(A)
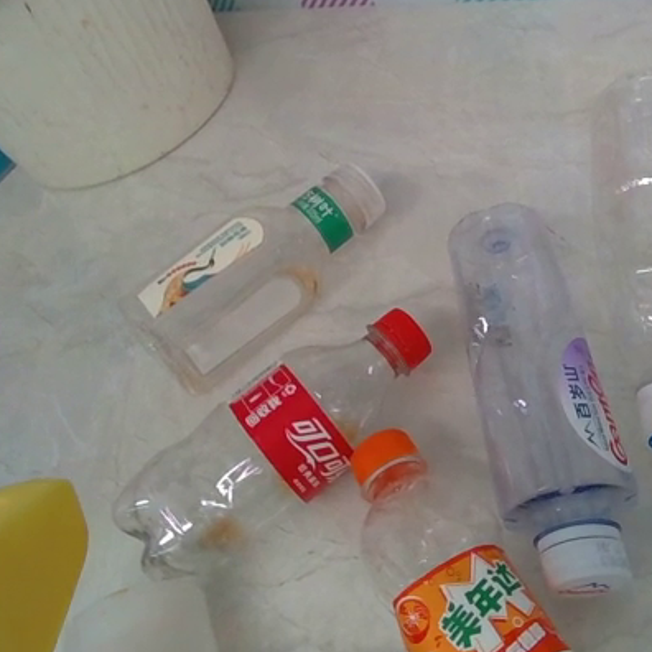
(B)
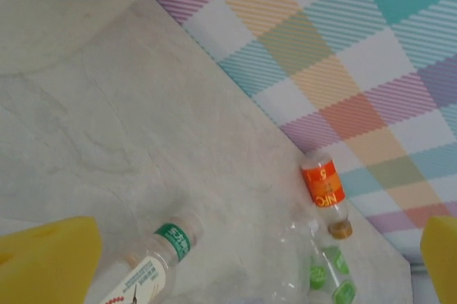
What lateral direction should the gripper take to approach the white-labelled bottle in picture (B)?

Left

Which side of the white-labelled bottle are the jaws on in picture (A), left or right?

Left

